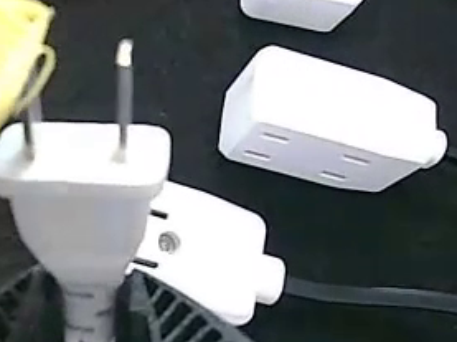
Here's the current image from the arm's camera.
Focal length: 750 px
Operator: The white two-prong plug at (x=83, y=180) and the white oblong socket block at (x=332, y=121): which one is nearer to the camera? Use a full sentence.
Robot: Between the white two-prong plug at (x=83, y=180) and the white oblong socket block at (x=332, y=121), the one closer to the camera is the white two-prong plug.
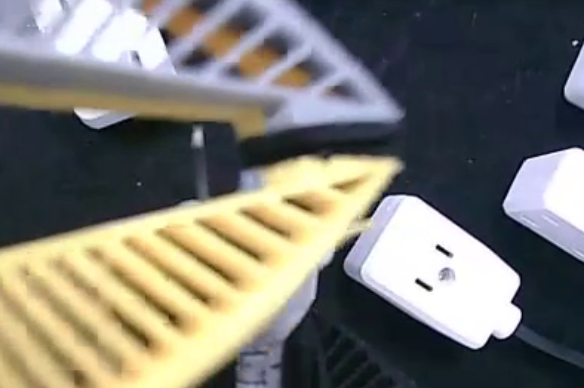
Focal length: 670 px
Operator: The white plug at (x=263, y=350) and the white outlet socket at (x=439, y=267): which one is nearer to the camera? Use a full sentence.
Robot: Between the white plug at (x=263, y=350) and the white outlet socket at (x=439, y=267), the one closer to the camera is the white plug.
